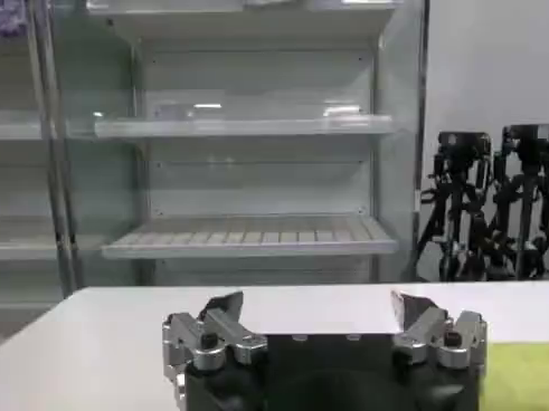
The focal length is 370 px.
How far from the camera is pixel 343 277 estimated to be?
1.467 m

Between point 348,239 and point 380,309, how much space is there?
600mm

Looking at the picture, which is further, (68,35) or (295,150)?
(295,150)

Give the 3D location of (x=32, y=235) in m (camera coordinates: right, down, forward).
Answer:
(-0.807, 0.100, 1.281)

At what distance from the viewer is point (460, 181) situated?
120.3 centimetres

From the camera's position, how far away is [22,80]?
1449 mm

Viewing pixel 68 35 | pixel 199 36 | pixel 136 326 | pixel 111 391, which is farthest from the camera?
pixel 199 36

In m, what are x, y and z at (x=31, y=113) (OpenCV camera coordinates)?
(-0.924, -0.352, 1.466)

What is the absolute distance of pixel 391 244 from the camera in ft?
3.554

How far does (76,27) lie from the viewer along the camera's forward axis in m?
1.081

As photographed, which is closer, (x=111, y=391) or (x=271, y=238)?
(x=111, y=391)

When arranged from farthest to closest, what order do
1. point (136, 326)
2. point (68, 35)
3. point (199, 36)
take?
point (199, 36) > point (68, 35) > point (136, 326)

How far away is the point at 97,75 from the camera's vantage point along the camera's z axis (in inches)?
46.94

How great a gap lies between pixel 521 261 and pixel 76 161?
4.756 ft

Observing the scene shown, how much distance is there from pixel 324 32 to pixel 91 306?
3.651 ft

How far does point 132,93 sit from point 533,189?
1505mm

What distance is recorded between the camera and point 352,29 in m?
1.232

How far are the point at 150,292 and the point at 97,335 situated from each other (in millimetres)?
147

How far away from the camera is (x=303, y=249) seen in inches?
43.78

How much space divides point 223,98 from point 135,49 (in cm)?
36.5

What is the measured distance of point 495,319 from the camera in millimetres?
519

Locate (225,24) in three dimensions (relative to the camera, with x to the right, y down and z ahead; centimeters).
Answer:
(-15.3, -57.4, 118.2)

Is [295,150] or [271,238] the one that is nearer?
[271,238]
